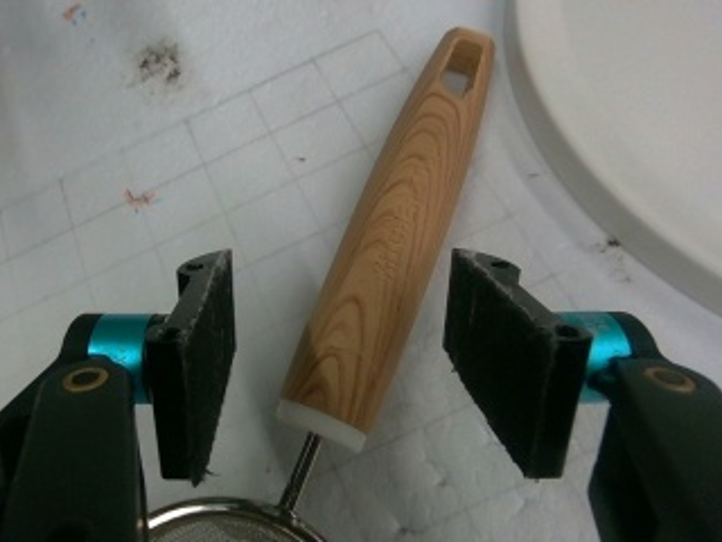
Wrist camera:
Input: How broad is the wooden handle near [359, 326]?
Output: 2.2 cm
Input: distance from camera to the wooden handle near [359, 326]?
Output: 10.8 cm
